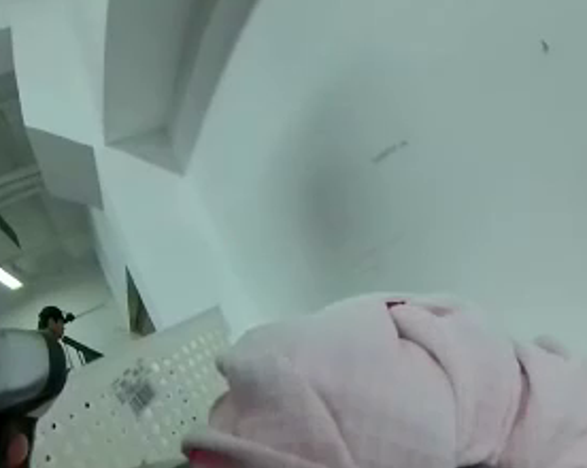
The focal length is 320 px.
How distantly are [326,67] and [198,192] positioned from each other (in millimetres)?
510

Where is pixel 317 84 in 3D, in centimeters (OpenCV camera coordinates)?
(2.7, -18.3, 38.9)

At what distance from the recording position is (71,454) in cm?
16.9

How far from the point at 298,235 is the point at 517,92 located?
0.357m

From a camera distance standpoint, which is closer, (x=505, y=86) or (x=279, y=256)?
(x=505, y=86)

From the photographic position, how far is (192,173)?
79.1 centimetres

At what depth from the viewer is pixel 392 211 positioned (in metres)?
0.353

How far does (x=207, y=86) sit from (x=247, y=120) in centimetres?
15.1

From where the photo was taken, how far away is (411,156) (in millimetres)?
316

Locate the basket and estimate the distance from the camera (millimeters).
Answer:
(135,396), 241 millimeters

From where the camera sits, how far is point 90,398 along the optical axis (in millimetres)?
206

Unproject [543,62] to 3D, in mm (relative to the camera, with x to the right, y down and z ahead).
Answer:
(178, -138, 196)

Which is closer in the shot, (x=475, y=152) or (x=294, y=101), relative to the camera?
(x=475, y=152)

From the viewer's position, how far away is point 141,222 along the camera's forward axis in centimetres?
77.0

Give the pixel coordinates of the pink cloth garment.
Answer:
(369, 390)

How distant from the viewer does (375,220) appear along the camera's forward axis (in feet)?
1.234

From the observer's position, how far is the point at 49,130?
2.439 feet

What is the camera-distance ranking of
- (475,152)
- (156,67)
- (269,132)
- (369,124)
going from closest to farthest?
1. (475,152)
2. (369,124)
3. (269,132)
4. (156,67)

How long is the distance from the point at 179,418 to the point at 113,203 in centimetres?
63.7
